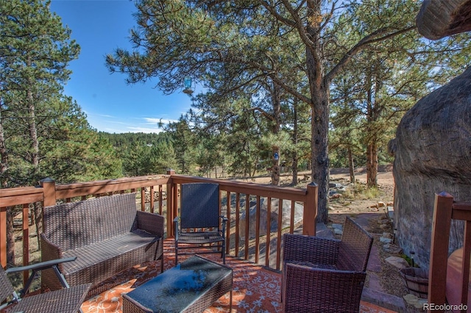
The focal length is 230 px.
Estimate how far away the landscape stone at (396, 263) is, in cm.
367.7
